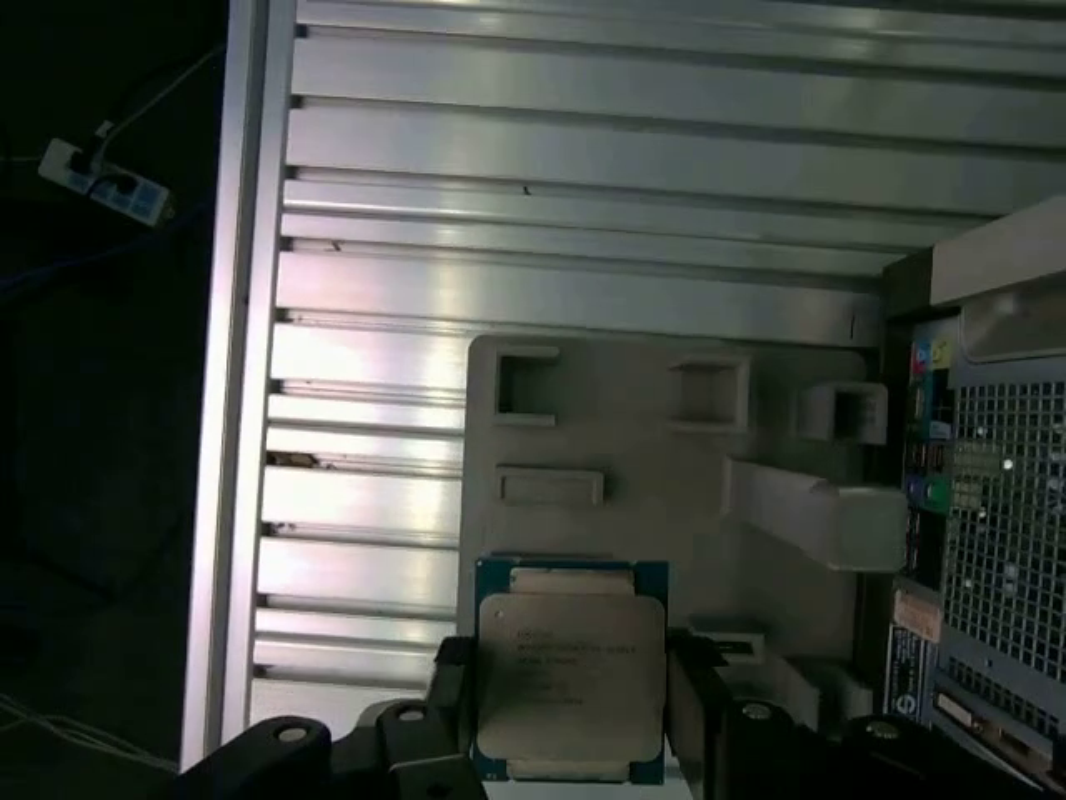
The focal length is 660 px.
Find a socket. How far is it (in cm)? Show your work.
Location: (145, 204)
Endpoints: (43, 155), (170, 213)
Size in the image = √((170 − 43)² + (213 − 155)²) = 140 px
Real size ≈ 24.2 cm
Distance = focal length × real size / size in the image = 660 × 24.2 / 140 = 114.1 cm
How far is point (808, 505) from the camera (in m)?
0.236
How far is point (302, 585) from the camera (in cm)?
36.5
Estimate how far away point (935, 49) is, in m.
0.358
